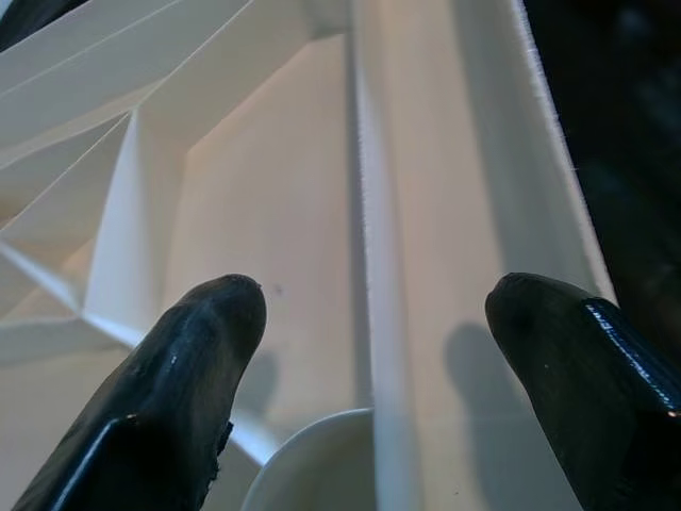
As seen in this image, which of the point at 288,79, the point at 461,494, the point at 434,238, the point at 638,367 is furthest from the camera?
the point at 288,79

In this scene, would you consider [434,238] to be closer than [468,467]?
No

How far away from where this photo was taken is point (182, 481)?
0.064 metres

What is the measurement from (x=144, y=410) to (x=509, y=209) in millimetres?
113

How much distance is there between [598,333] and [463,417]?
0.054m

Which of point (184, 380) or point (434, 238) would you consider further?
point (434, 238)

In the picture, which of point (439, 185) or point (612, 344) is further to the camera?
point (439, 185)

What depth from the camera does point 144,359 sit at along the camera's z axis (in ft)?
0.211

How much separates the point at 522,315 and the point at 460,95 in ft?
0.331

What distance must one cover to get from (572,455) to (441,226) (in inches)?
3.16

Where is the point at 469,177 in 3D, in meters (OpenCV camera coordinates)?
(0.042, -0.026, 0.144)

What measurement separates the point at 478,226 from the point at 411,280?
0.027 meters

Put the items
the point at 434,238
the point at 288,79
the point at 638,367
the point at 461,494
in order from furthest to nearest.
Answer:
the point at 288,79 → the point at 434,238 → the point at 461,494 → the point at 638,367

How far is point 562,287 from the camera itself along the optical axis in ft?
0.262

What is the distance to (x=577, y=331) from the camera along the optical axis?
7.0 cm

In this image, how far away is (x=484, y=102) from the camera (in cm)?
15.3

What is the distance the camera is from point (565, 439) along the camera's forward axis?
2.93 inches

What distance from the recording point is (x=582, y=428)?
0.069 metres

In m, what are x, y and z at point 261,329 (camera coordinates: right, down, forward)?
(-0.019, 0.017, 0.102)

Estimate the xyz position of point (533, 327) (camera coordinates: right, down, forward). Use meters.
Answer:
(0.037, 0.014, 0.084)

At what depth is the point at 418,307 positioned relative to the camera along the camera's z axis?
0.127 meters

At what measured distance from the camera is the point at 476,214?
137mm

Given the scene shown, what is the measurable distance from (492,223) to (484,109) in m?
0.046
